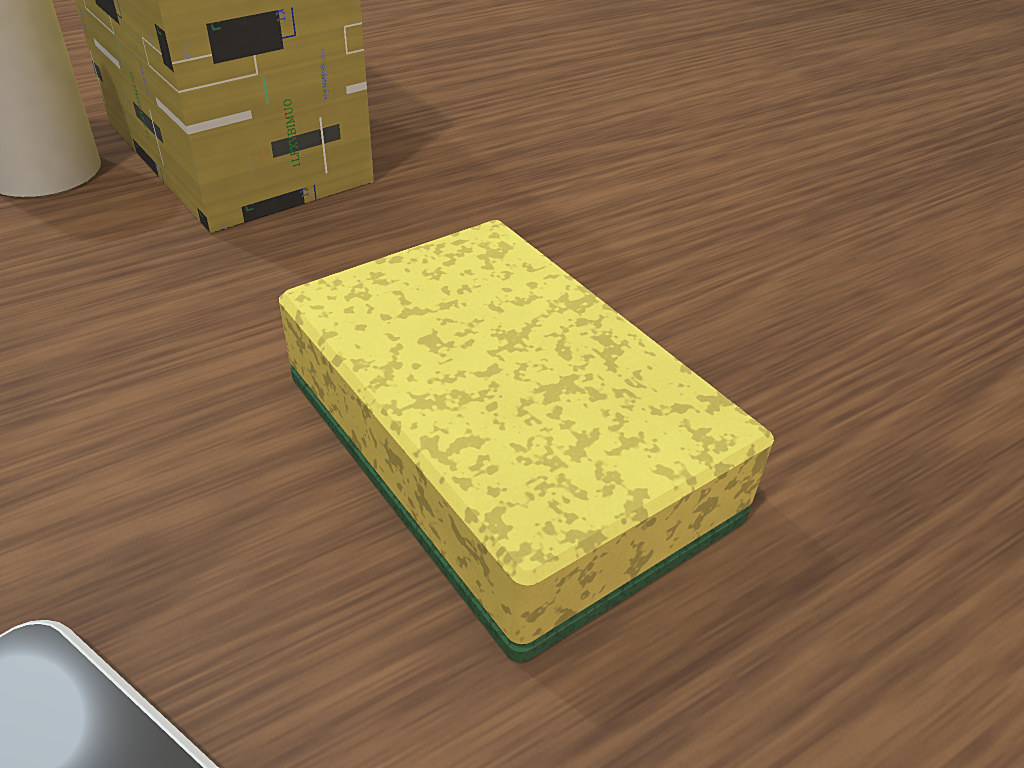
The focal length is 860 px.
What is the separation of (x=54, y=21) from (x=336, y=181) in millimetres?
108

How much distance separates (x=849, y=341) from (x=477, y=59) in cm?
25.2

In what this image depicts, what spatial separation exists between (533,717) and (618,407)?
0.07 meters

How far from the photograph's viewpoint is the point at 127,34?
0.29m

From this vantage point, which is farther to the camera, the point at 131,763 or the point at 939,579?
the point at 939,579

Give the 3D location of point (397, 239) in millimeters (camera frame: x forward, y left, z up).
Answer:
(308, 41, 52)

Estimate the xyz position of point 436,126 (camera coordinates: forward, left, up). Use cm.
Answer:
(37.7, 3.3, 11.2)

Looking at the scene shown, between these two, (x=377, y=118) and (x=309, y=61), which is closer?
(x=309, y=61)

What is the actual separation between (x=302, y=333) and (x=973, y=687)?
177mm

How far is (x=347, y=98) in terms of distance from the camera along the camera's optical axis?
309 mm

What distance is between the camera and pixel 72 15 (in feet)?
1.50

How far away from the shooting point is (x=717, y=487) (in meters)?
0.19

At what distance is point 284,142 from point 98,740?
208mm

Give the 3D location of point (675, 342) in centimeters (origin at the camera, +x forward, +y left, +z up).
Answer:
(27.1, -5.1, 1.3)

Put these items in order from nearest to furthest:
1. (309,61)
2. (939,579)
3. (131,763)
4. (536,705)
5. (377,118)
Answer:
(131,763), (536,705), (939,579), (309,61), (377,118)

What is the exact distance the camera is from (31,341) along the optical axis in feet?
0.85

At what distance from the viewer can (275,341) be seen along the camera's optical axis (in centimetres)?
26.3

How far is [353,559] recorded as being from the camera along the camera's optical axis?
20.4 cm

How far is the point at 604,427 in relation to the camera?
19.7cm

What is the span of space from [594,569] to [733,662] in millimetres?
39

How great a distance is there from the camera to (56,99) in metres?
0.30

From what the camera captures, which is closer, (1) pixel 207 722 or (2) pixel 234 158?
(1) pixel 207 722

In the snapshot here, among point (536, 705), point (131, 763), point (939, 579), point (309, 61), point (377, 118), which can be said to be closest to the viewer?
point (131, 763)
